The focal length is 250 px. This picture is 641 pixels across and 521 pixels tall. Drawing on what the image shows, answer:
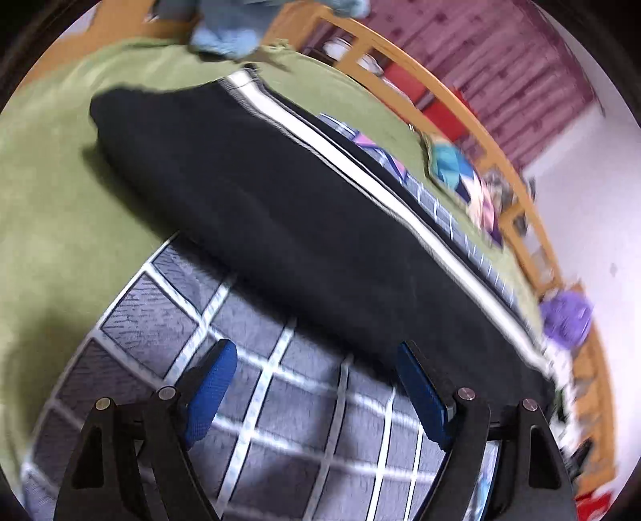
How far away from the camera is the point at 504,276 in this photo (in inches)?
25.63

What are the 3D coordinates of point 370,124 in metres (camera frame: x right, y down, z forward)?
(0.134, -0.382, 0.518)

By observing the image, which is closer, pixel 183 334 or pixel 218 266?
pixel 183 334

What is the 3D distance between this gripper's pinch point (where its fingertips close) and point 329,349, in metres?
0.015

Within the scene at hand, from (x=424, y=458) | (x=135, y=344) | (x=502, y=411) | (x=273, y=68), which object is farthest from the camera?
(x=273, y=68)

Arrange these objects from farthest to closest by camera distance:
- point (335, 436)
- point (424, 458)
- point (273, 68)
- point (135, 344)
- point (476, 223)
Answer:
point (476, 223) → point (273, 68) → point (424, 458) → point (335, 436) → point (135, 344)

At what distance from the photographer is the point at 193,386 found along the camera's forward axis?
7.2cm

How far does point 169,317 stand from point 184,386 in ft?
0.132

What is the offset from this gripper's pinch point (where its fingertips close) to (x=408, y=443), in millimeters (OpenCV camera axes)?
(64, 80, 6)

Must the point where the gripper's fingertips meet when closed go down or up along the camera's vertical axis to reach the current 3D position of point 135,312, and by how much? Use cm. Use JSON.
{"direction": "up", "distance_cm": 1.9}

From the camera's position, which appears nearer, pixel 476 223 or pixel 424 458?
pixel 424 458

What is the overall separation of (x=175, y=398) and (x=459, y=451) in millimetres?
85

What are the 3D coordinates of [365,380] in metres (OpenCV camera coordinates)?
(0.031, 0.065, 0.145)

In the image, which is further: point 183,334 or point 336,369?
point 336,369

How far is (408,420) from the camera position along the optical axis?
0.147 meters

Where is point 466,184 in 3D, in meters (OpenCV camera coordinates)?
(0.416, -0.261, 0.558)

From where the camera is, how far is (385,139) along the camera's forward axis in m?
0.517

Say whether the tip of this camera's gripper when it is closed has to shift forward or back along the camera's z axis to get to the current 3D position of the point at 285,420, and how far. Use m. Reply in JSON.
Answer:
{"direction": "back", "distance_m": 0.026}

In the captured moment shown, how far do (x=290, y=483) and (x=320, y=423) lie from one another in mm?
37

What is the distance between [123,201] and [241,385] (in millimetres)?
123

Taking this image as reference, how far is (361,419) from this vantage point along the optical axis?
0.421 feet

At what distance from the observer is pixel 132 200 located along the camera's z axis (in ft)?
0.365

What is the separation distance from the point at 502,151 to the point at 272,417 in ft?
8.950

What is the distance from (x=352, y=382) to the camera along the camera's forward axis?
0.139 meters

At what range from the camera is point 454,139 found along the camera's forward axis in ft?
5.244

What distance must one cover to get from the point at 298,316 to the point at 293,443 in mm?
71

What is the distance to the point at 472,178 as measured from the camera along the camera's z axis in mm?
584
